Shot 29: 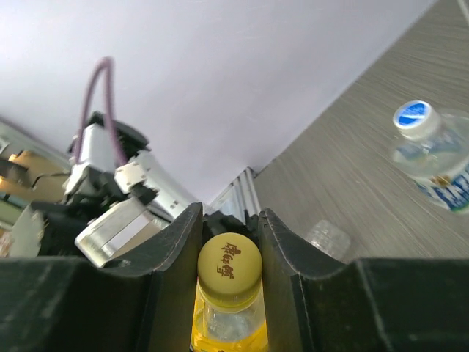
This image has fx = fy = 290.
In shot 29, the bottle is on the right.
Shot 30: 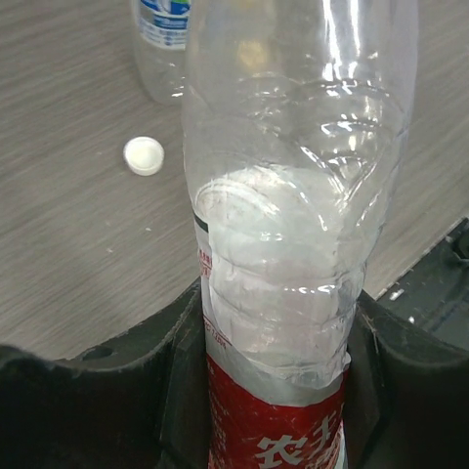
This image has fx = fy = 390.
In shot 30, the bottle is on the left.
